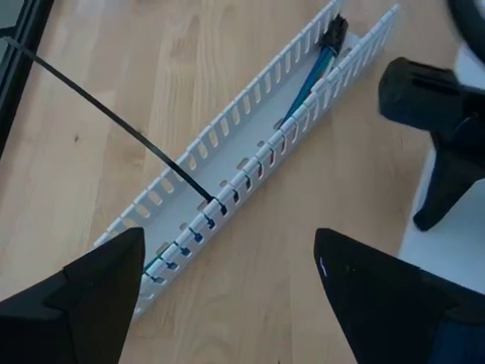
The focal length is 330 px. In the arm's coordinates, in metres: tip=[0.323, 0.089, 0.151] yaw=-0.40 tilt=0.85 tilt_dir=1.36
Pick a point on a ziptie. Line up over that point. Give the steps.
Ziptie: at (121, 122)
Spot straight below the gripper: (264, 305)
Gap right in the image ≈ -0.129 m
Gap up in the image ≈ 0.179 m
Image right, in the arm's axes = (cos(yaw), sin(yaw)) = (cos(-0.40), sin(-0.40)) = (0.921, -0.389)
Image up, in the arm's axes = (-sin(yaw), cos(yaw)) = (0.389, 0.921)
Move = gap right * image right + gap up * image up = -0.129 * (0.921, -0.389) + 0.179 * (0.389, 0.921) = (-0.049, 0.215) m
Target = tip + move = (0.323, 0.089) + (-0.049, 0.215) = (0.274, 0.304) m
Distance to move = sqrt((-0.049)^2 + 0.215^2) = 0.221 m
Lined up before moving (within 0.02 m)? 0.221 >= 0.02, so no
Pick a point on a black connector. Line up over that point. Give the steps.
Black connector: at (332, 29)
Spot straight below the gripper: (264, 305)
Gap right in the image ≈ 0.090 m
Gap up in the image ≈ 0.249 m
Image right, in the arm's axes = (cos(yaw), sin(yaw)) = (cos(-0.40), sin(-0.40)) = (0.921, -0.389)
Image up, in the arm's axes = (-sin(yaw), cos(yaw)) = (0.389, 0.921)
Move = gap right * image right + gap up * image up = 0.090 * (0.921, -0.389) + 0.249 * (0.389, 0.921) = (0.180, 0.194) m
Target = tip + move = (0.323, 0.089) + (0.180, 0.194) = (0.503, 0.283) m
Distance to move = sqrt(0.180^2 + 0.194^2) = 0.265 m
Lined up before moving (within 0.02 m)? 0.265 >= 0.02, so no
